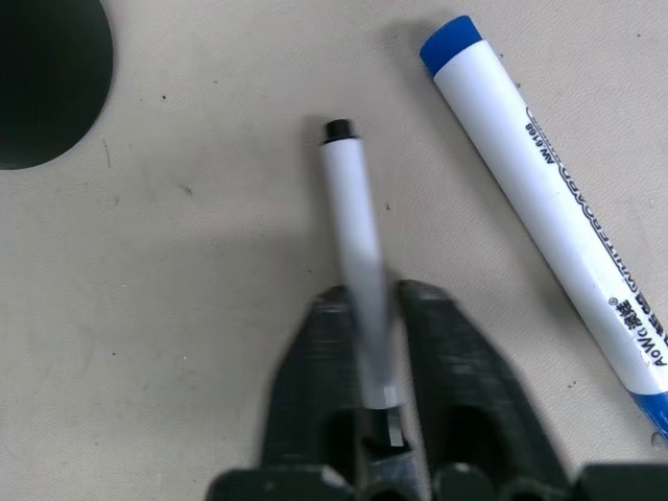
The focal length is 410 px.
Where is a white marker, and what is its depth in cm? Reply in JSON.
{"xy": [472, 78], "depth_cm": 9.6}
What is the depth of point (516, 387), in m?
0.067
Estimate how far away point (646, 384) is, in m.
0.098
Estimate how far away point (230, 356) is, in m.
0.114
